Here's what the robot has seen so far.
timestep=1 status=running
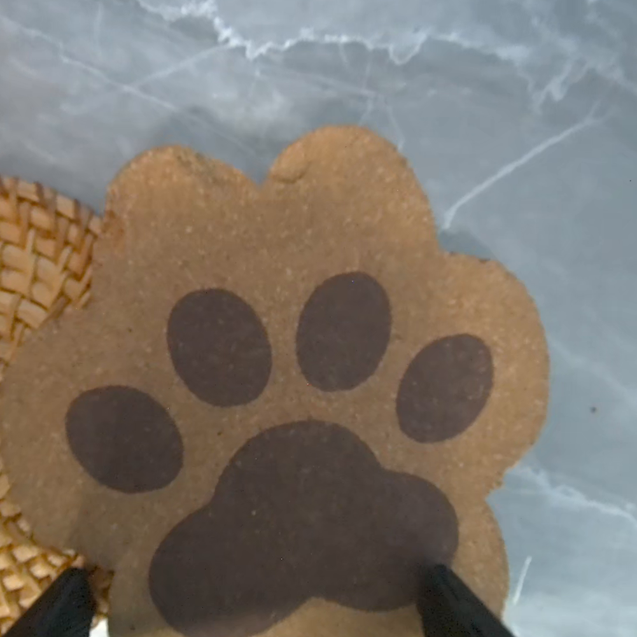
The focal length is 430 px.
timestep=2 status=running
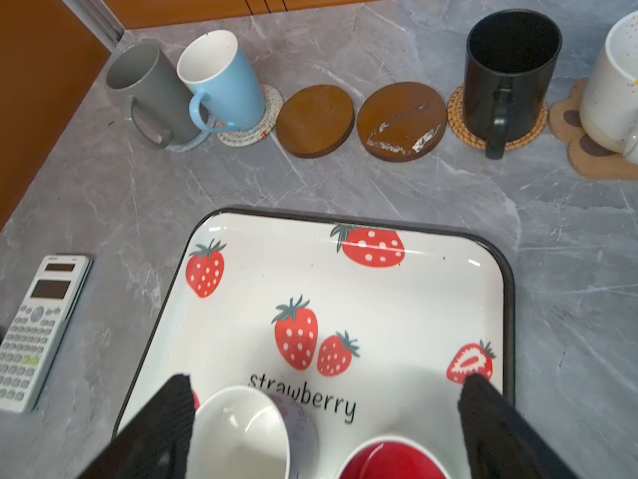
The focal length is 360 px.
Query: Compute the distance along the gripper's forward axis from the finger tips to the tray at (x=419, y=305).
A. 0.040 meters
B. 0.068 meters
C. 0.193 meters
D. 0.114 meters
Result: C
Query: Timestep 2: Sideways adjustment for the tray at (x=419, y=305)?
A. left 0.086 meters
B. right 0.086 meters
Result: B
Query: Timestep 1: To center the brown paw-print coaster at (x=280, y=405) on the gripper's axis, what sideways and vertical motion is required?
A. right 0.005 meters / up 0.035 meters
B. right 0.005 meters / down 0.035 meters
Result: A
